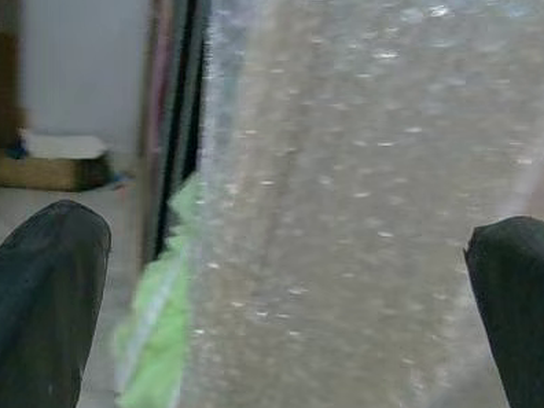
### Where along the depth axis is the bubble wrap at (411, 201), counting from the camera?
Roughly 6.9 in from the viewpoint.

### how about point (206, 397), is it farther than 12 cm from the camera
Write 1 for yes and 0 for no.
1

